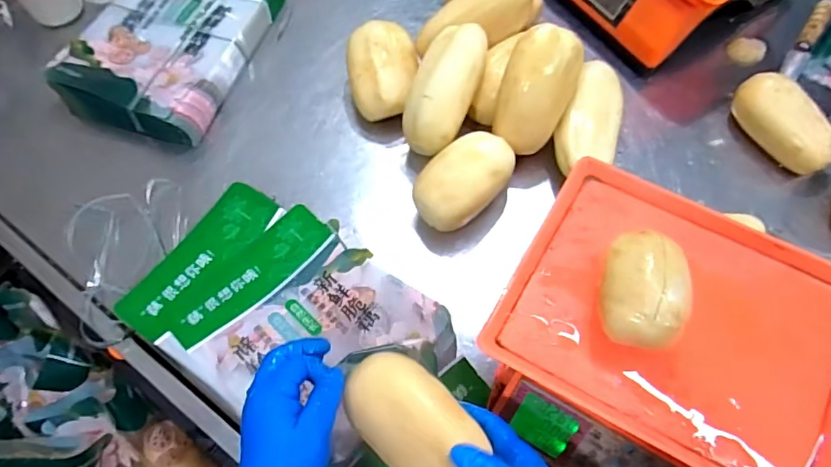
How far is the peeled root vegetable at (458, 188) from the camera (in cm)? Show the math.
Opposite edges: (420, 218), (505, 141)
True size: about 13.9 cm
Size in the image = sqrt((505 - 420)^2 + (218 - 141)^2) = 115 px
Focal length: about 510 px
Depth = focal length * true size / size in the image = 510 * 13.9 / 115 = 61.6 cm
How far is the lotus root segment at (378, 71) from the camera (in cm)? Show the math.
Opposite edges: (378, 19), (378, 122)
True size: about 13.7 cm
Size in the image = 122 - 19 = 103 px
Depth = focal length * true size / size in the image = 510 * 13.7 / 103 = 67.8 cm
